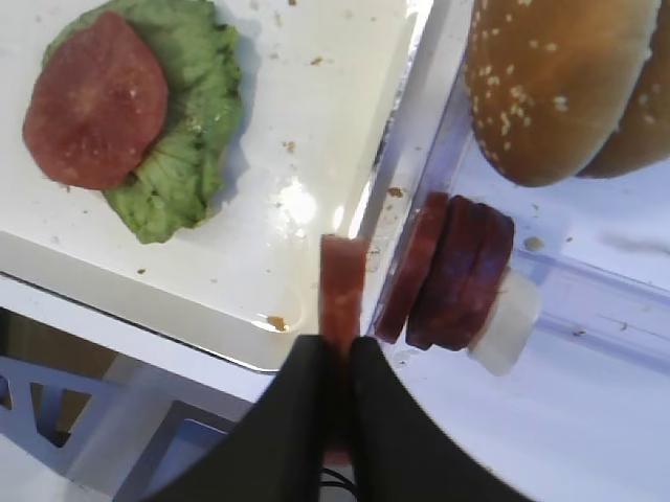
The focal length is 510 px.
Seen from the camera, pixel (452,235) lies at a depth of 0.182 m.
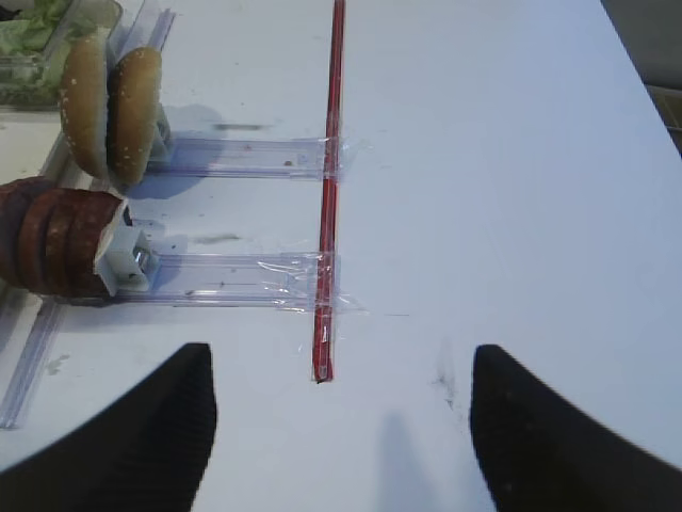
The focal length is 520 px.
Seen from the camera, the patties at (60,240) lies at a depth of 0.283 m.
